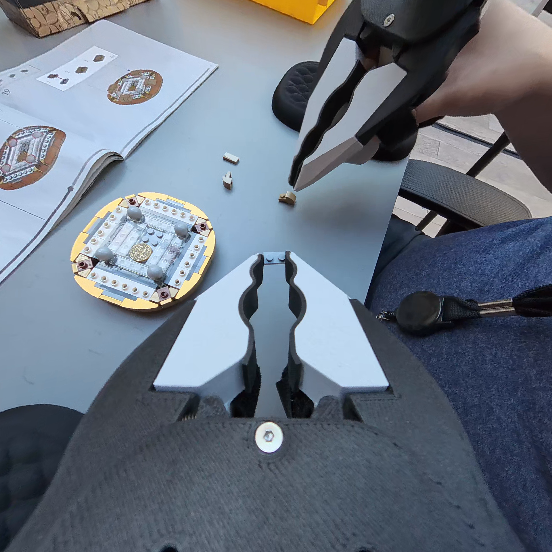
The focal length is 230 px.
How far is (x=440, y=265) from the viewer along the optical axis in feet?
0.63

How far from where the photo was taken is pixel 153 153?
9.47 inches

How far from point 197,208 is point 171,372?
0.16 m

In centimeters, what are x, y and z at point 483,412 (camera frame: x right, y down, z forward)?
(10.8, 7.2, 12.1)

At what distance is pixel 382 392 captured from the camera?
0.207ft

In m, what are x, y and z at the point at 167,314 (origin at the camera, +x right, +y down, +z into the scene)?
(-0.085, 0.030, 0.181)

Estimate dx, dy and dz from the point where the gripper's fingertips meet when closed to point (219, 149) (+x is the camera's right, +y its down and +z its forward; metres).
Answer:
(-0.061, -0.125, 0.101)

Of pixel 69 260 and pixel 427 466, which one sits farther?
pixel 69 260

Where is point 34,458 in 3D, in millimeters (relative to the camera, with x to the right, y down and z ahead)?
(-131, 99, 126)

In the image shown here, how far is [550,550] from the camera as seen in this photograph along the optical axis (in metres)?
0.10

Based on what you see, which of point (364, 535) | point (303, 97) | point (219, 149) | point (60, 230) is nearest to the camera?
point (364, 535)

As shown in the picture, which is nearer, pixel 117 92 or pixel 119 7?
pixel 117 92

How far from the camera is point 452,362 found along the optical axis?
0.14 m

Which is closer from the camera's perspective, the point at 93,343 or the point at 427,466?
the point at 427,466

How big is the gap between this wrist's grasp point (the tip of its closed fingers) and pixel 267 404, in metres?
0.11

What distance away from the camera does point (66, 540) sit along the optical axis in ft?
0.12

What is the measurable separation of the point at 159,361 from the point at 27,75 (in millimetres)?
392

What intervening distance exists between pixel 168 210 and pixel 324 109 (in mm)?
148

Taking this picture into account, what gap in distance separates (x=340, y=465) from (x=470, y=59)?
245 mm

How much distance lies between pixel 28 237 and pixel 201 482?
0.25 m

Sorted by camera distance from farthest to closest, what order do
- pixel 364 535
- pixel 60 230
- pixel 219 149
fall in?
pixel 219 149, pixel 60 230, pixel 364 535

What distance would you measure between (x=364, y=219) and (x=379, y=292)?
78 millimetres

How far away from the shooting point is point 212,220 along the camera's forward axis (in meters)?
0.22

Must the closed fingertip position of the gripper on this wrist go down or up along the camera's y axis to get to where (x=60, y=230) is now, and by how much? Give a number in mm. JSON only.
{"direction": "up", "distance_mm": 24}

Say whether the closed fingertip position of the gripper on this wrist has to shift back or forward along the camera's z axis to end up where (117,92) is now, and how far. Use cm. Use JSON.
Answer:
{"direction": "forward", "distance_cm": 11.4}

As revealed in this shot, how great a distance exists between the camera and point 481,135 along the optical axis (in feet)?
4.99

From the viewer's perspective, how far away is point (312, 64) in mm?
305
